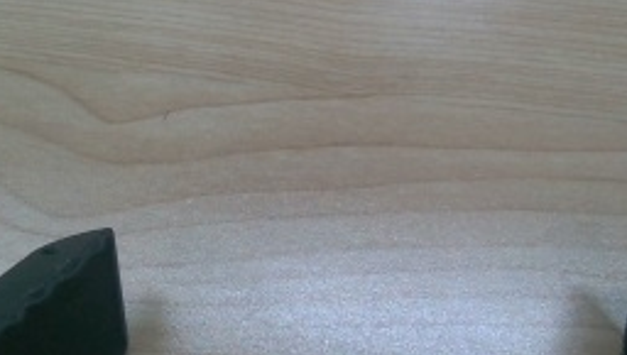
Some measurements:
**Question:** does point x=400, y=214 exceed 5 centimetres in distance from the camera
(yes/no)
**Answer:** Yes

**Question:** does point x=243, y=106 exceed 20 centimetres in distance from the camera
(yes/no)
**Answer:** No

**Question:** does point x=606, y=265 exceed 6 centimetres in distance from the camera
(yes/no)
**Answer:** Yes

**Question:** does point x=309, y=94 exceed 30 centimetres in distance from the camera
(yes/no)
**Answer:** No

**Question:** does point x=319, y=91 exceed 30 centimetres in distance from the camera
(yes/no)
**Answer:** No

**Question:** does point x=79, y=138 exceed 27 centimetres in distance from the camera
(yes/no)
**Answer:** No

